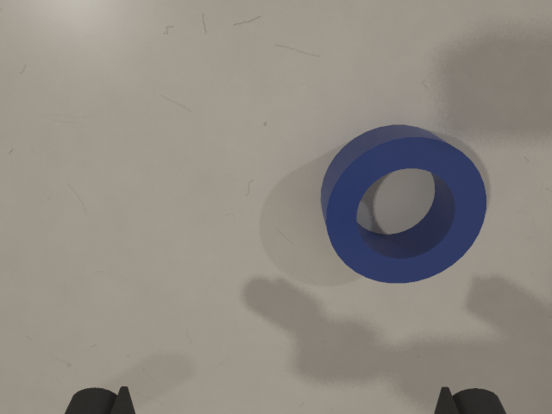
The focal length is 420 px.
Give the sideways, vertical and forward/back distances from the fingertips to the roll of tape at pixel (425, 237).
50 millimeters right, 7 millimeters up and 61 millimeters forward to get there.
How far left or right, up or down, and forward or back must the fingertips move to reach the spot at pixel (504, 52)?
71 millimeters right, 66 millimeters up and 81 millimeters forward to reach the spot at pixel (504, 52).
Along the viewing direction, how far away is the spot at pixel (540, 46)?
That's 135 millimeters.
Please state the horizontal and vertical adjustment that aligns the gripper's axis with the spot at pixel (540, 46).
82 millimeters right and 68 millimeters up, then it's aligned.
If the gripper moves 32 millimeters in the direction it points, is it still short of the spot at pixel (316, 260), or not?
Yes
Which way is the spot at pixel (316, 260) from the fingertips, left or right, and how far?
Roughly 13 millimeters right.
